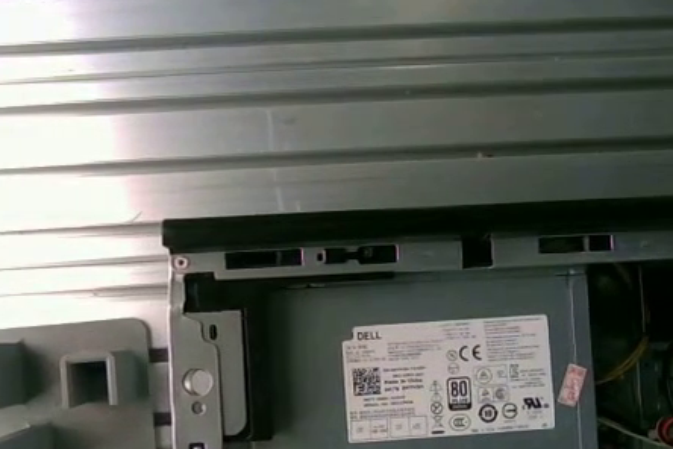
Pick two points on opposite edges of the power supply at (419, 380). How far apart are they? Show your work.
True span ~ 11.5 cm
Opposite edges: (264, 388), (572, 373)
Span in pixels = sqrt((572 - 264)**2 + (388 - 373)**2) = 308 px
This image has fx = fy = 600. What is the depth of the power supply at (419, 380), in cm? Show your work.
Distance from the camera = focal length * true span / span in pixels = 600 * 11.5 / 308 = 22.4 cm
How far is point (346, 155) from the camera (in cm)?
38.0
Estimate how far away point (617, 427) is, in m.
0.36
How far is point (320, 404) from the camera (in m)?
0.22
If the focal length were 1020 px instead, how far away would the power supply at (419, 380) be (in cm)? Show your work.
Distance from the camera = focal length * true span / span in pixels = 1020 * 11.5 / 308 = 38.1 cm
